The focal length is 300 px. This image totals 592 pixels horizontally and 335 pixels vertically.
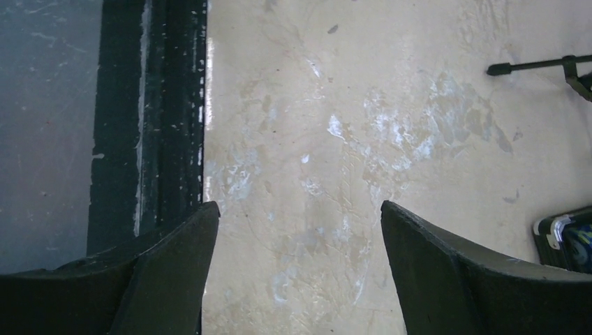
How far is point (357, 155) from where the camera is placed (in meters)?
0.33

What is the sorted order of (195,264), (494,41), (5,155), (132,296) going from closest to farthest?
1. (132,296)
2. (195,264)
3. (5,155)
4. (494,41)

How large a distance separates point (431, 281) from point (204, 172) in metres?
0.27

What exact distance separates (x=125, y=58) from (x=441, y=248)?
0.36m

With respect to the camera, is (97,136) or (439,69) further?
(439,69)

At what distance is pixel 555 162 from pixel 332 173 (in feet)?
0.82

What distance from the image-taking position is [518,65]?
12.43 inches

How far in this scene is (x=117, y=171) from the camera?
30.9 cm

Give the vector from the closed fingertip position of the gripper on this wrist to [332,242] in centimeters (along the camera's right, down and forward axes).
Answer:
(3.4, 4.8, 17.0)

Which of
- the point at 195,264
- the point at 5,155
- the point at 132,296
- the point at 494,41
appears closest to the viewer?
the point at 132,296

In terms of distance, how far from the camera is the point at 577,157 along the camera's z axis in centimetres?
33.5

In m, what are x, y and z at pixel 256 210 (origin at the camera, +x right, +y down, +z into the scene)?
(-0.047, 0.041, 0.318)

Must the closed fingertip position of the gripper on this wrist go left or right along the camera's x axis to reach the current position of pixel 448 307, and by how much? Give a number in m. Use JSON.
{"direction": "right", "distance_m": 0.042}

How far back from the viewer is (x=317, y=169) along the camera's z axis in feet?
1.06

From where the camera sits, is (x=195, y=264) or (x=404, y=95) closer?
(x=195, y=264)

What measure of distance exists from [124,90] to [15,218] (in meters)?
0.17

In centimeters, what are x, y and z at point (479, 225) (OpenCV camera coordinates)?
(19.2, 5.8, 32.5)

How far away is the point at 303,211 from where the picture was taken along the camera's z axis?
1.049ft

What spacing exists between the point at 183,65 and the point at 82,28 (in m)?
0.12

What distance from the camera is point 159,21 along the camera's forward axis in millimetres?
327

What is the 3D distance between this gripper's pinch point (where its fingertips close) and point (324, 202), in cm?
17.5

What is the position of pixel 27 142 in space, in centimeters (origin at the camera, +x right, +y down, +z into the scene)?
(-28.2, -3.0, 30.8)

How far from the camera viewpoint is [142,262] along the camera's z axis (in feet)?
0.26

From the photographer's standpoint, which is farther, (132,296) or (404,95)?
(404,95)

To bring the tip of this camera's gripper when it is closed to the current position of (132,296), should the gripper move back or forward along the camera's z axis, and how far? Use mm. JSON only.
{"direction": "back", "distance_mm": 75}

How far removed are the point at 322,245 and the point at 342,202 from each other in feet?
0.16

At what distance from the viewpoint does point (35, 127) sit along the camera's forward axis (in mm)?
310
